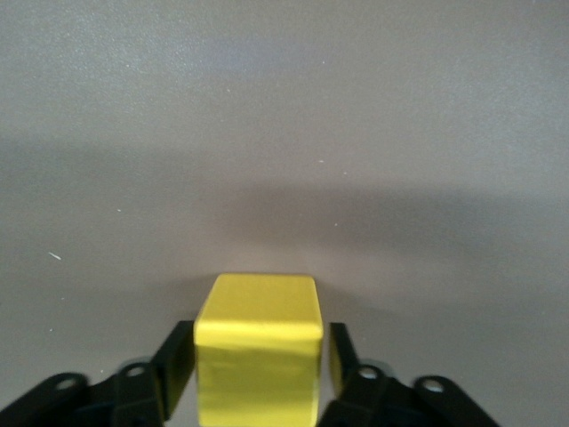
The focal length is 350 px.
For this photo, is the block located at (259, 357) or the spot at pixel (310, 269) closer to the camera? Going with the block located at (259, 357).
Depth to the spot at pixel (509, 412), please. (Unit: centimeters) 20.0 cm.
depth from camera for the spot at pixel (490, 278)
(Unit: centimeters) I'd estimate 18.1 cm.
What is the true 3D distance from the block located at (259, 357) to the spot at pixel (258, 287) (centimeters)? It's about 3.7 cm.
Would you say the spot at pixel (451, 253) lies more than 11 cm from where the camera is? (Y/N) Y.
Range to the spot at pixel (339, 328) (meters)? 0.144 m from the camera.
